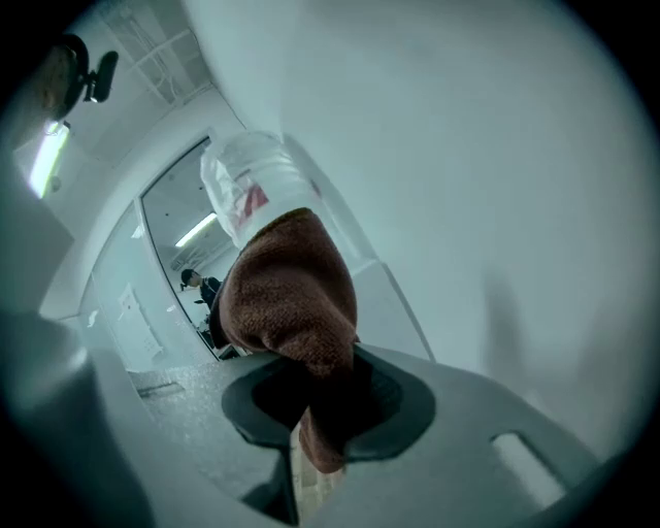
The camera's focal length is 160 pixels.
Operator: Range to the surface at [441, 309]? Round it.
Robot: 21 cm.
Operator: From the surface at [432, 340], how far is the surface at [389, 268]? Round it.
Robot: Roughly 20 cm in a straight line.
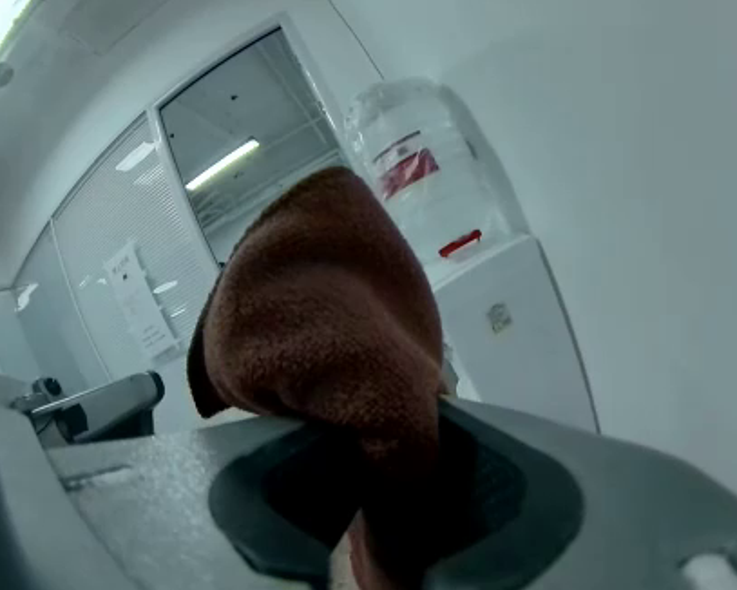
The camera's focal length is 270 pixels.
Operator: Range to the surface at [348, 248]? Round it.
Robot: 9 cm.
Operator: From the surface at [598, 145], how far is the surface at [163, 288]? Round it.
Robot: Roughly 184 cm in a straight line.
